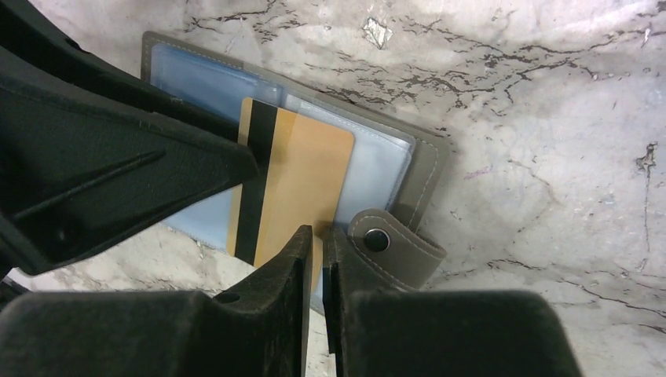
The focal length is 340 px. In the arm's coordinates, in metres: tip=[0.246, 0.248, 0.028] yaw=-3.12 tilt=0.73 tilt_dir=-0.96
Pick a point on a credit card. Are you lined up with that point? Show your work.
Credit card: pixel (301, 173)
Going straight down, the gripper lands at: (335, 220)
Gap right in the image: about -0.011 m
Gap up in the image: about 0.024 m
Image right, in the arm's axes = (cos(yaw), sin(yaw)) = (cos(-3.12), sin(-3.12)) = (-1.000, -0.022)
Image up, in the arm's axes = (-sin(yaw), cos(yaw)) = (0.022, -1.000)
Move = gap right * image right + gap up * image up = -0.011 * (-1.000, -0.022) + 0.024 * (0.022, -1.000) = (0.012, -0.024) m
New position = tip + move = (0.246, 0.248) + (0.012, -0.024) = (0.258, 0.224) m
Distance to move = sqrt(0.012^2 + (-0.024)^2) = 0.027 m
Lined up (within 0.02 m)? 0.027 >= 0.02, so no
